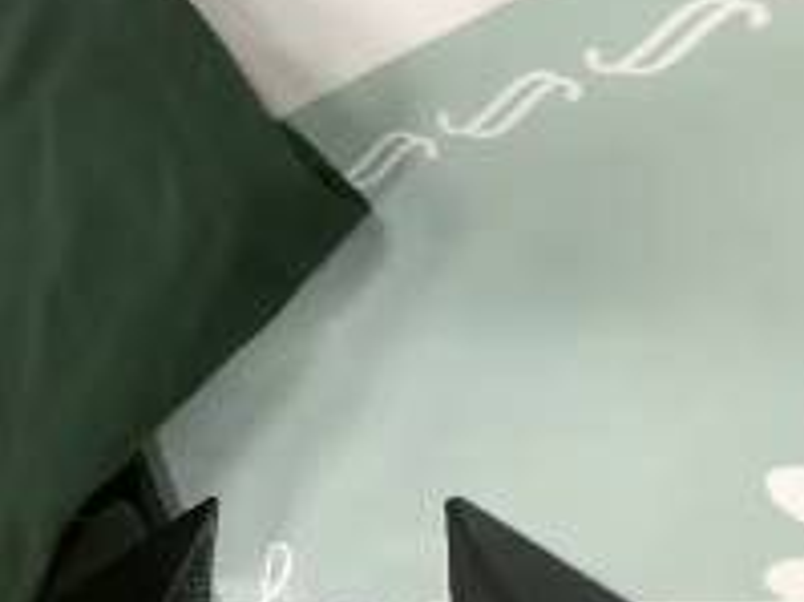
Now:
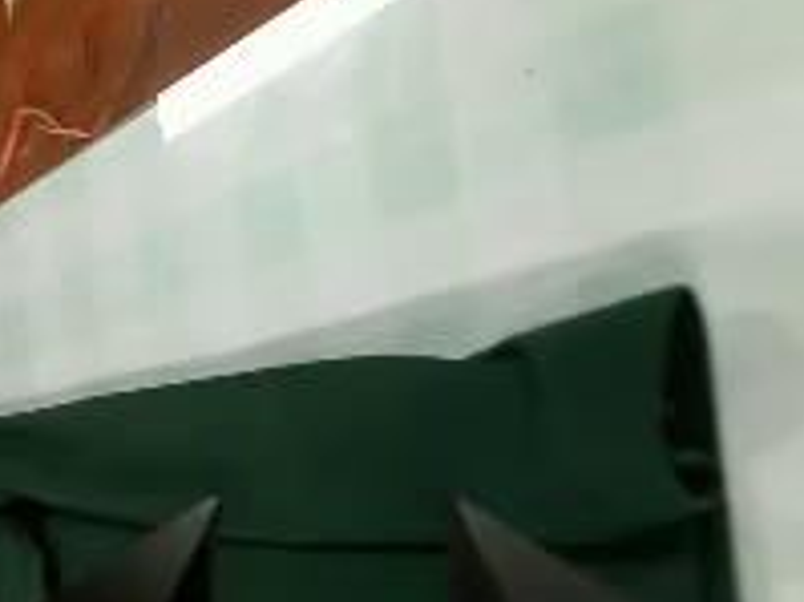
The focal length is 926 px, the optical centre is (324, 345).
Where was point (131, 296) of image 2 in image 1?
out of view
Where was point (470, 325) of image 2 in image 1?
out of view
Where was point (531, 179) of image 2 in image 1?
out of view
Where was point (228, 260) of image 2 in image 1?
out of view
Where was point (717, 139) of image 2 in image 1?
out of view
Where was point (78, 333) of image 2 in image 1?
out of view
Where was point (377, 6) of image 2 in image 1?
out of view
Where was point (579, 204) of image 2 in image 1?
out of view
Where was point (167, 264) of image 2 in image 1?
out of view
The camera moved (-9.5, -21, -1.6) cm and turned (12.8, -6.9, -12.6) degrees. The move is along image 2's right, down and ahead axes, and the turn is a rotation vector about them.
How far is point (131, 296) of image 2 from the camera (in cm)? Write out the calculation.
Match in image 1: out of view, so can't triangulate
Depth ~ 45.0 cm
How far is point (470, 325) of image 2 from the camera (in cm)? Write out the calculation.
Match in image 1: out of view, so can't triangulate
Depth ~ 31.5 cm
